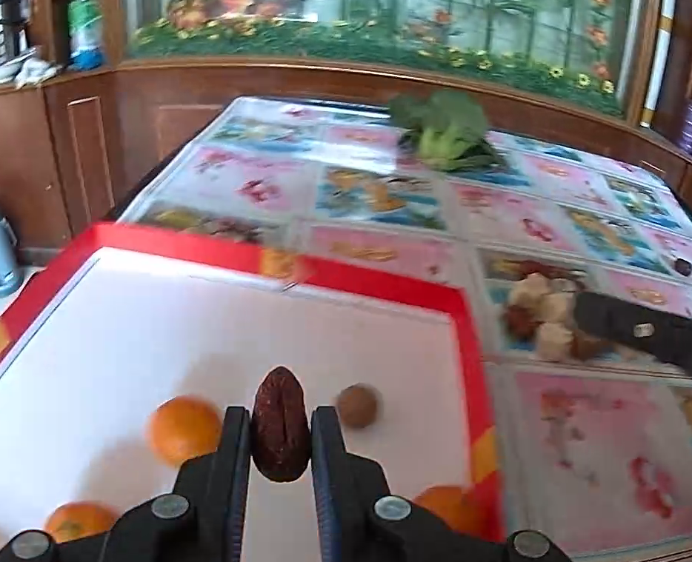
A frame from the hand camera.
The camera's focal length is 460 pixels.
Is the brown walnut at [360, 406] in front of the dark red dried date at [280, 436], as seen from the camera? No
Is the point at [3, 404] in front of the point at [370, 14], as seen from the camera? Yes
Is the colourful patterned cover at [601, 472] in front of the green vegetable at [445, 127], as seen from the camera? Yes
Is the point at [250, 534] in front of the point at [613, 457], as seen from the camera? Yes
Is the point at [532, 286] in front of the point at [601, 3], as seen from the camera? Yes
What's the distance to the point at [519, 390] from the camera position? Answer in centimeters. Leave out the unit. 25.5
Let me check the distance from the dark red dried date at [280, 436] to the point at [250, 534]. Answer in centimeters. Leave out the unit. 8.7
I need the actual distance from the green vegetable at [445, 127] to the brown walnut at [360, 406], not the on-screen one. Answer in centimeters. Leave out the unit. 39.3
